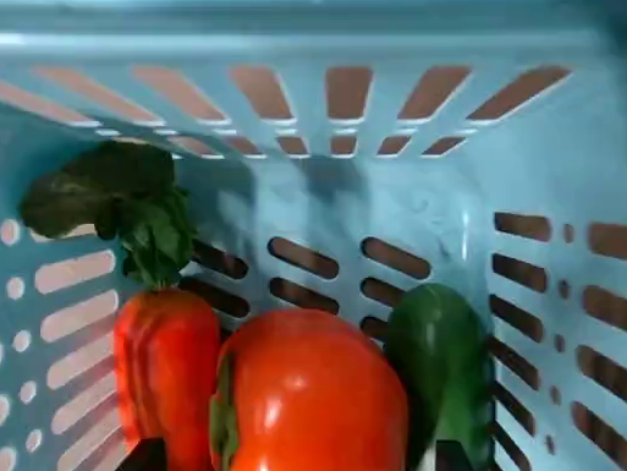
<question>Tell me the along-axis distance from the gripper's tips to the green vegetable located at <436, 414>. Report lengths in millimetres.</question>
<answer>27 millimetres</answer>
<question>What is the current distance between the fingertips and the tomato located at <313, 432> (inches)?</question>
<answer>0.4 inches</answer>
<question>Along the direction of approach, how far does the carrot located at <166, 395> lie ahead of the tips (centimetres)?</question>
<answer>2.4 centimetres</answer>
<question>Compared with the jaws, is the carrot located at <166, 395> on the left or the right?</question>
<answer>left</answer>
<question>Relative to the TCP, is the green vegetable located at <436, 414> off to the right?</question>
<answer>yes</answer>
